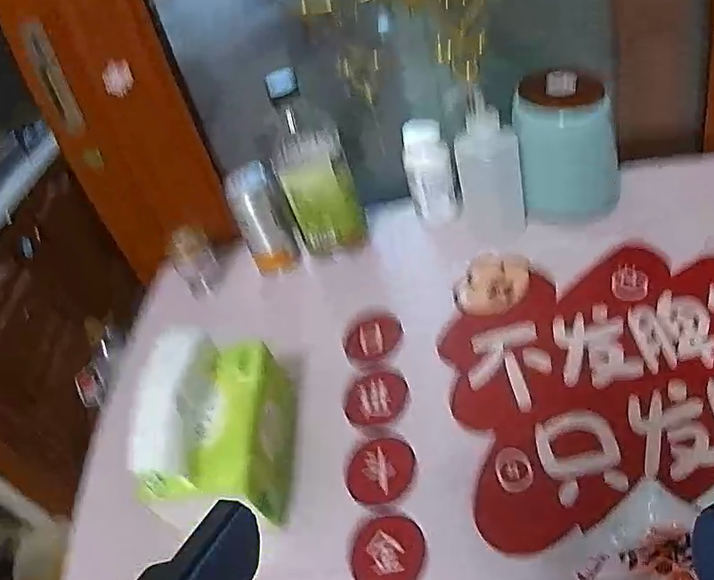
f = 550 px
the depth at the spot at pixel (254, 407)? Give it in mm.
389
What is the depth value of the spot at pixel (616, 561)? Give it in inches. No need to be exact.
10
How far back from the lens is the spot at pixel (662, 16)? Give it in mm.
500
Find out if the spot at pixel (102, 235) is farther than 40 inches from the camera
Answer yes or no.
yes
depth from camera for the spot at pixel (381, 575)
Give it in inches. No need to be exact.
13
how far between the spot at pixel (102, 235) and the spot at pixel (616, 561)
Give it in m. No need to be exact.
1.72
